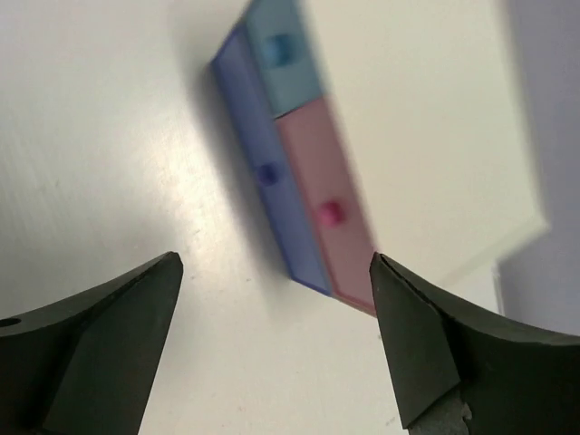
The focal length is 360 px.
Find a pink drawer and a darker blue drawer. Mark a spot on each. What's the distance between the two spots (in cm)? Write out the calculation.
Pink drawer: pixel (311, 142), depth: about 23.1 cm
Darker blue drawer: pixel (234, 68), depth: about 28.3 cm
Difference in the image plane: about 9.2 cm
Depth difference = 28.3 - 23.1 = 5.2 cm
Distance = sqrt(difference in the image plane^2 + depth difference^2) = sqrt(9.2^2 + 5.2^2) = 10.6 cm
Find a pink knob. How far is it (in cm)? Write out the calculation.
Pixel: (331, 213)
Edge pixels: (325, 203), (336, 225)
Apparent span = sqrt((336 - 325)^2 + (225 - 203)^2) = 25 px
True span: about 1.7 cm
Distance from the camera = focal length * true span / apparent span = 360 * 1.7 / 25 = 24.5 cm
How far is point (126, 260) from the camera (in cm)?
30.2
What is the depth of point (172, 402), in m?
0.323
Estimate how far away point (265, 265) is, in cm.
36.0
